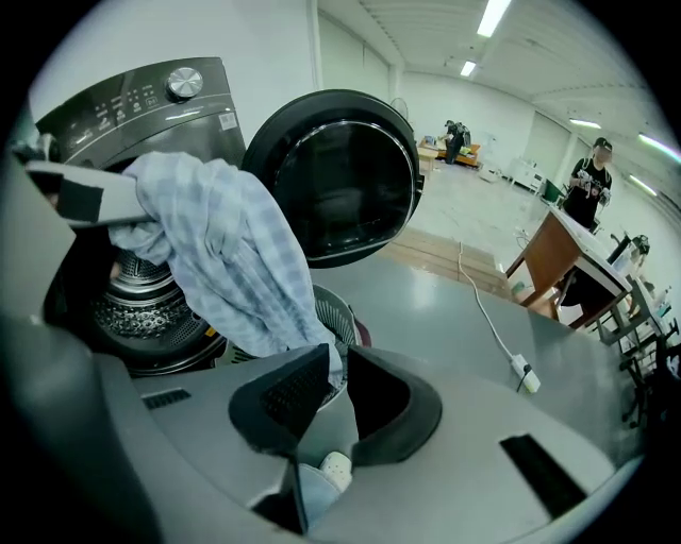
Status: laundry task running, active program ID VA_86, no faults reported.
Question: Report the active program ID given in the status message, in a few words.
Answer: VA_86

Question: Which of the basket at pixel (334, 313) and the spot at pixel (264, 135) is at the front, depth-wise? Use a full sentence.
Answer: Between the basket at pixel (334, 313) and the spot at pixel (264, 135), the one that comes first in depth is the spot at pixel (264, 135).

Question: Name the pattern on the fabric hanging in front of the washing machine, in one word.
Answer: Checked

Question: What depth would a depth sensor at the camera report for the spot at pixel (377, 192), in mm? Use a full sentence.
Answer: The z-distance from the camera to the spot at pixel (377, 192) is 363 mm.

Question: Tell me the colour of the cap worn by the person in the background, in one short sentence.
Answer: The cap is black.

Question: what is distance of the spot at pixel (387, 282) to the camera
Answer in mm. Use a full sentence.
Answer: Along the camera's viewing axis, the spot at pixel (387, 282) is 742 mm out.

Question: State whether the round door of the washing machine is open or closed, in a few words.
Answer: It is open.

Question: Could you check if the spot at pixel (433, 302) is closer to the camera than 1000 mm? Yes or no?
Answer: yes

